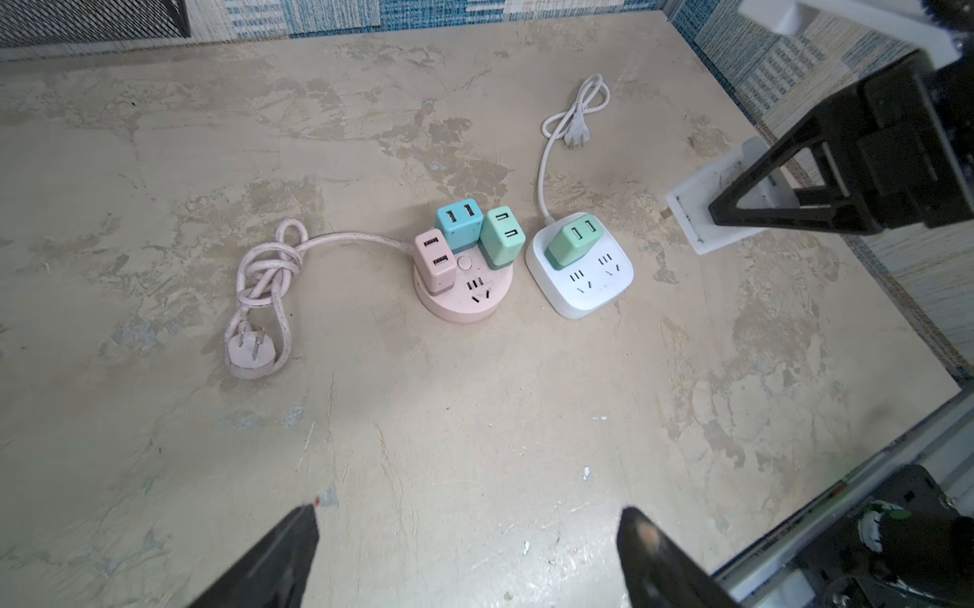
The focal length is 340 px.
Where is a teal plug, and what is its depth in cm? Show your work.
Pixel: (580, 235)
Edge pixels: (551, 263), (595, 219)
Size in pixels = √((595 - 551)² + (263 - 219)²) = 62 px
Physical size ≈ 5.8 cm
Depth = focal length × physical size / size in pixels = 340 × 5.8 / 62 = 31.8 cm
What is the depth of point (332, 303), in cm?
33.7
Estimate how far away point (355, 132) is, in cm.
42.1
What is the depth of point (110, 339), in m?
0.294
